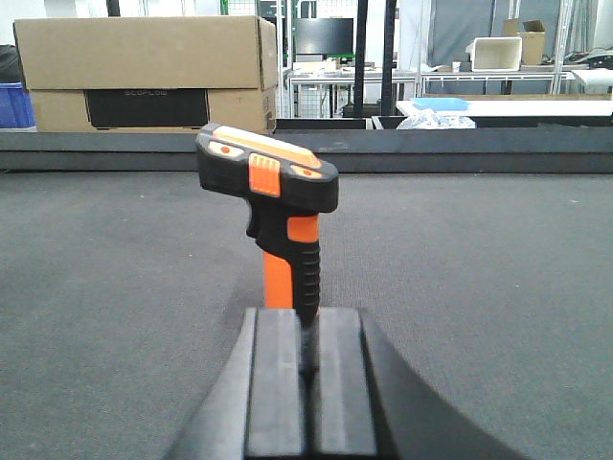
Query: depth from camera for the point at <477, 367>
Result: 371 mm
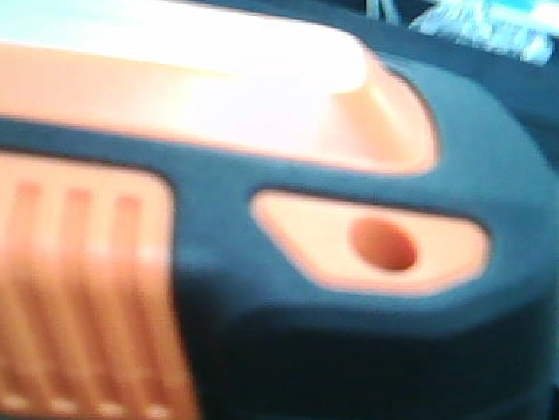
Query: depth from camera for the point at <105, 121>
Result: 64 mm
